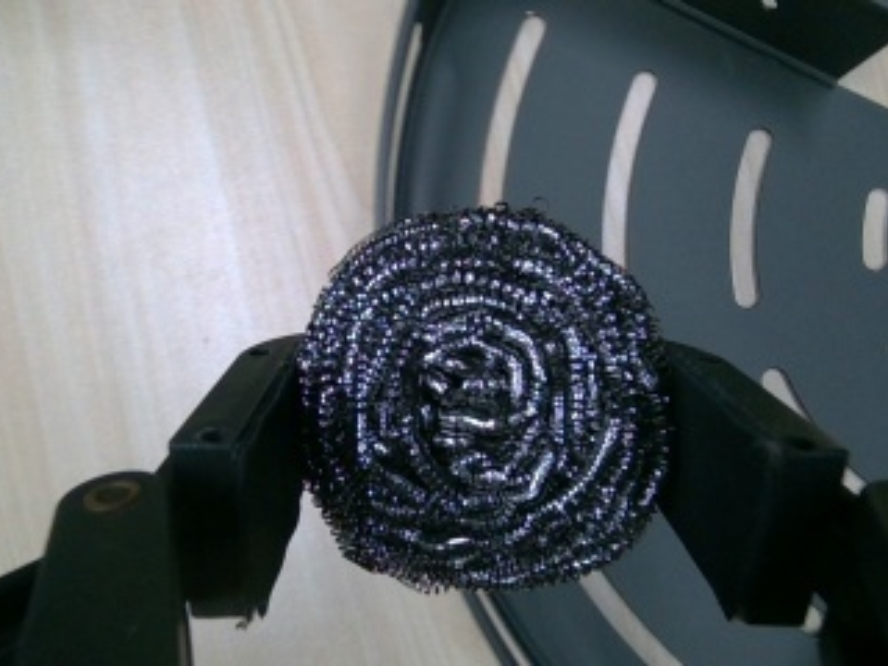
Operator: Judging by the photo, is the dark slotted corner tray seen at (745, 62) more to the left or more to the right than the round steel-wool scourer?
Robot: right
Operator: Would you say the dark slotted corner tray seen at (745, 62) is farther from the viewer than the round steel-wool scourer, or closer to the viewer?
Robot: farther
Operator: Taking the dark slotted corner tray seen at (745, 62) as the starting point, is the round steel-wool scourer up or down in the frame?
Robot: down
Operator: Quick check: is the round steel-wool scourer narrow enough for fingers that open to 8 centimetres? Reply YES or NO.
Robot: YES
